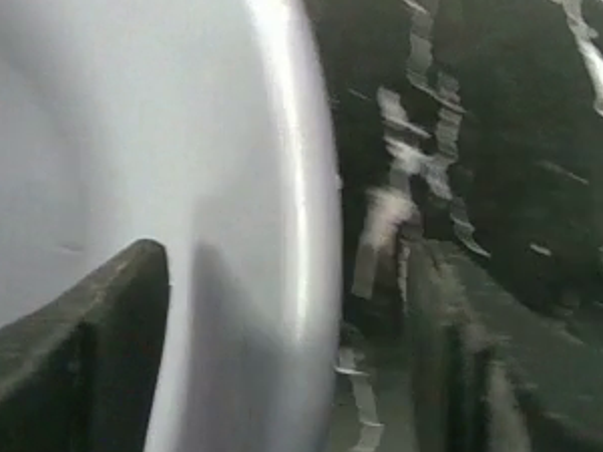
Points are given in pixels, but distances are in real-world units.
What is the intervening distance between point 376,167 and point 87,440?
0.19m

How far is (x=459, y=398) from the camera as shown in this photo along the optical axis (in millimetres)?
100

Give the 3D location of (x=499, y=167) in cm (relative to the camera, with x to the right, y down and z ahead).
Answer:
(5.7, -1.7, 24.7)

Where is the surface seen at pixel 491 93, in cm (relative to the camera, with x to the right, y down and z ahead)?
(5.5, -3.9, 24.9)

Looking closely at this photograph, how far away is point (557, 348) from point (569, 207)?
0.15 m

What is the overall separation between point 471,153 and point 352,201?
4.4cm

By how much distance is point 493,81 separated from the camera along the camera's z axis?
0.815 feet

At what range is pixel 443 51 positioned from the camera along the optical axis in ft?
0.85

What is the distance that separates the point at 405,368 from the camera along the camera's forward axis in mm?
267

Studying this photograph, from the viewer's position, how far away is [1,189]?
18.8cm

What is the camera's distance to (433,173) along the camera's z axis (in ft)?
0.86

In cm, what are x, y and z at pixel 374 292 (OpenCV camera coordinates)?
(2.3, 2.0, 27.4)

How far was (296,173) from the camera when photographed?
4.34 inches

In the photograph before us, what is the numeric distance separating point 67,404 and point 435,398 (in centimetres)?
5.0

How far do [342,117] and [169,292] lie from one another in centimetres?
13.9

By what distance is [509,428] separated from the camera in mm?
77

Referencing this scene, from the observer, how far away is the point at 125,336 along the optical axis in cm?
11.6

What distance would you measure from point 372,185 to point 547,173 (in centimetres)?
5.8
